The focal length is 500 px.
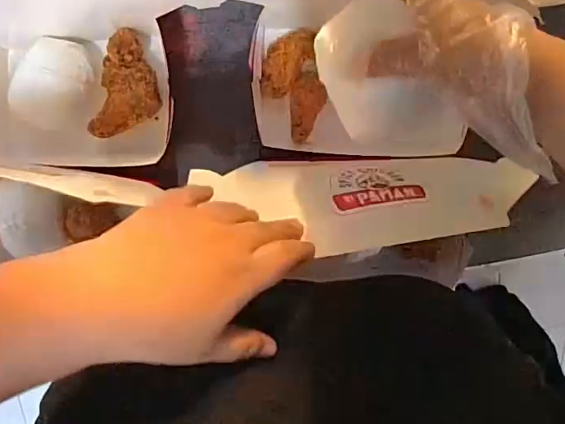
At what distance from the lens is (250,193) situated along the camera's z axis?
36.2 cm

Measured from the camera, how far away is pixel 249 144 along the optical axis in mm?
456

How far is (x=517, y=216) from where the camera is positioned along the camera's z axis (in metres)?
0.446

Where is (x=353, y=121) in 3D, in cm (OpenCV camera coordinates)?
(4.6, -5.7, 31.4)

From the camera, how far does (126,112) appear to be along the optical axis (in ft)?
1.354

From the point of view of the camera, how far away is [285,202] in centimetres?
35.2

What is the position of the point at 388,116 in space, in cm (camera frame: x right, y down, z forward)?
(6.6, -5.7, 29.6)

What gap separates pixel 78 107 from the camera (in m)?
0.421

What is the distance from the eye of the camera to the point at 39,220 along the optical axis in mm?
418

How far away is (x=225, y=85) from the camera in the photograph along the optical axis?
45.4cm

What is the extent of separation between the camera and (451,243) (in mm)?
438

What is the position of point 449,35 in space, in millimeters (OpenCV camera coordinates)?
(91, -91, 242)
